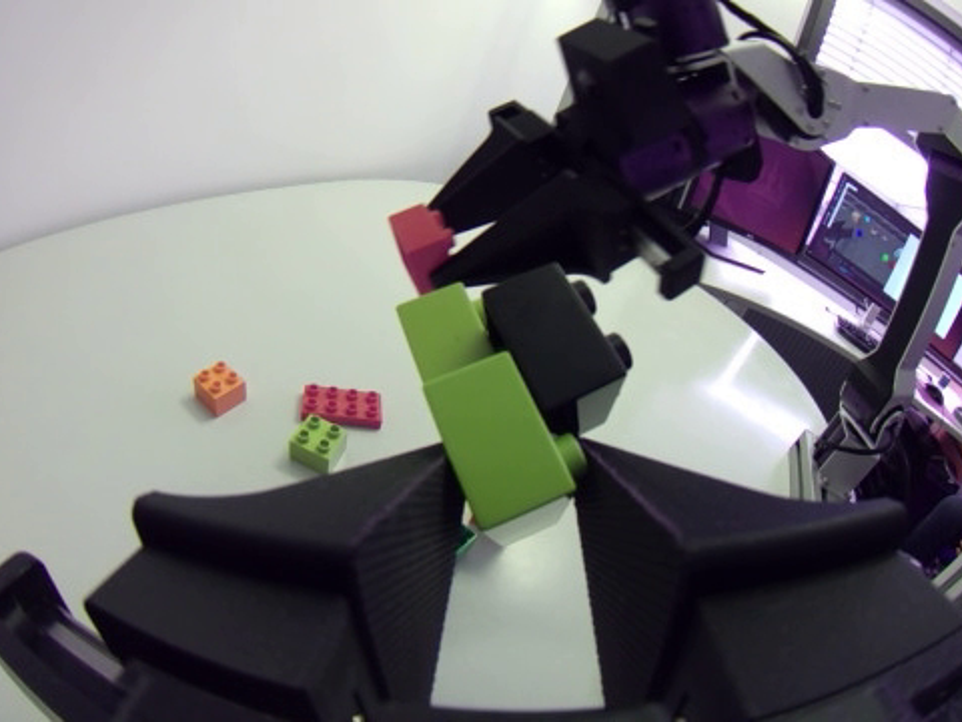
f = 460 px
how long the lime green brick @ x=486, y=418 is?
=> 3.2 cm
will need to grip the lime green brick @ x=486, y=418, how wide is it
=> 2.0 cm
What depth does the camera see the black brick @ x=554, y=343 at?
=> 9.9 cm
